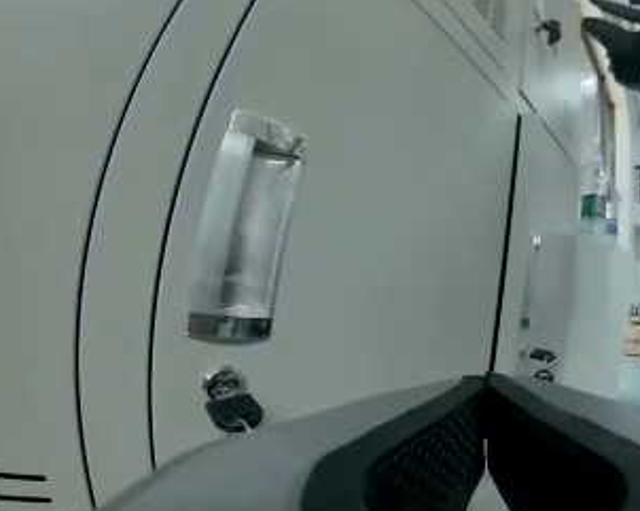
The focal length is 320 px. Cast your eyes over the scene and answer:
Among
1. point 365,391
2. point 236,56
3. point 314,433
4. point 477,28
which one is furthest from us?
point 477,28

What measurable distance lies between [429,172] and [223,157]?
0.146 metres

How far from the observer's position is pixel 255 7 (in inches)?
5.96

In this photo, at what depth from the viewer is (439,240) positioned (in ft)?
0.791

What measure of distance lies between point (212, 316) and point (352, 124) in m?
0.130

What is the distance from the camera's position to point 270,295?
17.5cm

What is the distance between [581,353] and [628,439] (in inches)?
23.22

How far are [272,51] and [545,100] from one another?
1.310ft

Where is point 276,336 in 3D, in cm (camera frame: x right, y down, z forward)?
(-2.4, 4.1, 17.8)

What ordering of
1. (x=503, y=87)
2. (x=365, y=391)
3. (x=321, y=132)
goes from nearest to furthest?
(x=321, y=132), (x=365, y=391), (x=503, y=87)

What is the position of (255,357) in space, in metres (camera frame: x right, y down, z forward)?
(-0.034, 0.051, 0.173)

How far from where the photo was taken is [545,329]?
1.173ft

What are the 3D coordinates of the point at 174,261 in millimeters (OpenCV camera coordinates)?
(-64, 3, 152)

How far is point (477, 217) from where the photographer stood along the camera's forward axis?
0.268 meters

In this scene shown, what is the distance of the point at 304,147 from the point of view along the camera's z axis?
0.177 metres

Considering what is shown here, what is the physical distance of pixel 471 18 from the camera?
0.788 ft

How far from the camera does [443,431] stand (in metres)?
0.080

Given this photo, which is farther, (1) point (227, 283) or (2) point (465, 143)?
(2) point (465, 143)

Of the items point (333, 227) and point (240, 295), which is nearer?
point (240, 295)

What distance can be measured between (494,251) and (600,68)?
5.417m

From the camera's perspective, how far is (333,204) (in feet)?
0.623

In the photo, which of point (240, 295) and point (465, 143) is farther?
point (465, 143)

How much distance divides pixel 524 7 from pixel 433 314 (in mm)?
427
